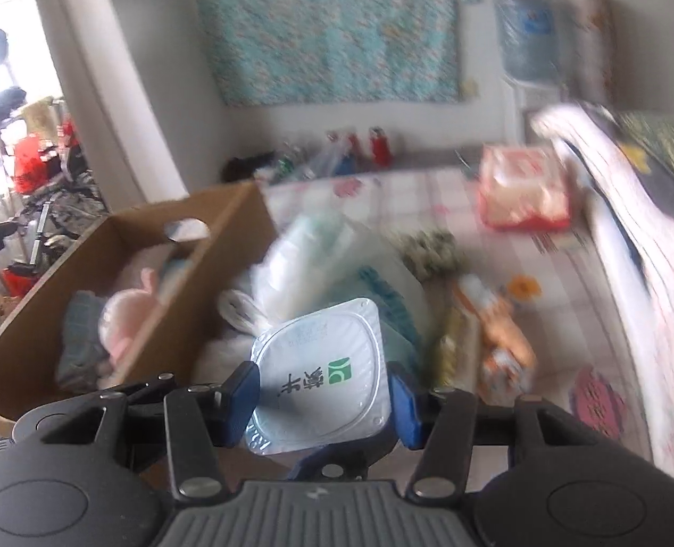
(1) Tell me the distance from the viewpoint to the green scrunchie at (434, 251).
Solution: 0.436 m
(2) How far off is the pink plush toy at (125, 320) from whoever took this picture?
Solution: 0.393 m
(3) Is the red tissue pack at (524, 199) further back in the scene than the cardboard box at (184, 294)?
Solution: Yes
(4) Roughly how far is the red tissue pack at (524, 199) from the green scrunchie at (434, 251) in the actual scene?
Solution: 0.136 m
(5) How far does the camera sit from the yogurt cup at (327, 373)?
Solution: 0.122 m
(6) Not the pixel distance, the real one: how far is the pink plush toy at (125, 320) from the rolled orange striped cloth at (503, 347)?
Solution: 0.380 m
(7) Let me check the distance from the point at (467, 129) to the point at (21, 384).
Solution: 1.991 m
